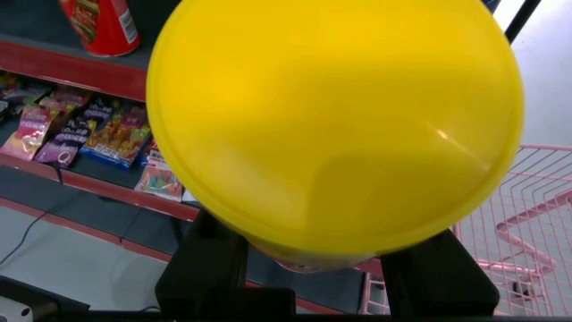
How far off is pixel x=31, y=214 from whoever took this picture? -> It's 118.5 cm away.
